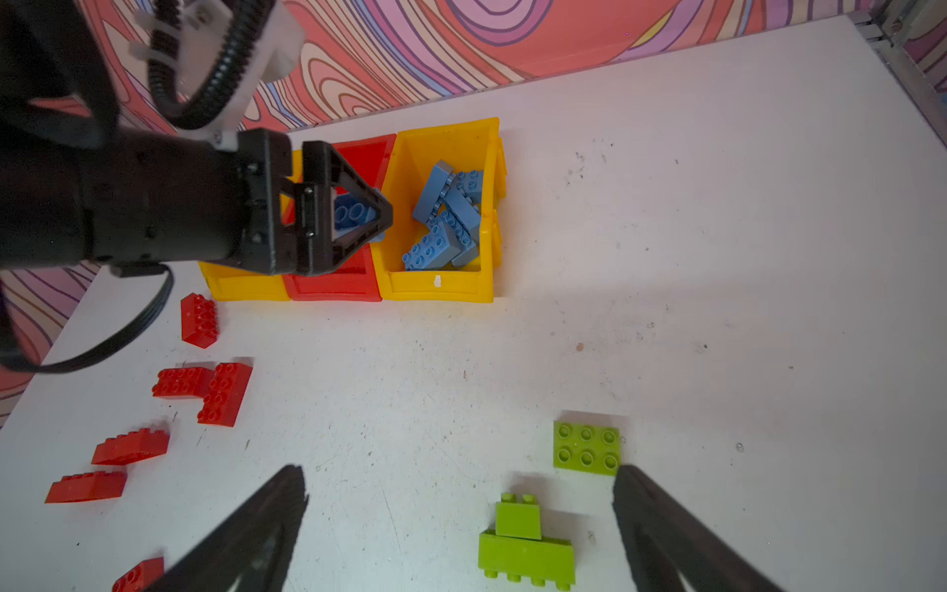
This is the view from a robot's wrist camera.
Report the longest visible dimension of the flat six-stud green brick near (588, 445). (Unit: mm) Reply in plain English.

It's about 48 millimeters long.

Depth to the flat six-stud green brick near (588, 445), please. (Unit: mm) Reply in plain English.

The depth is 252 millimeters.

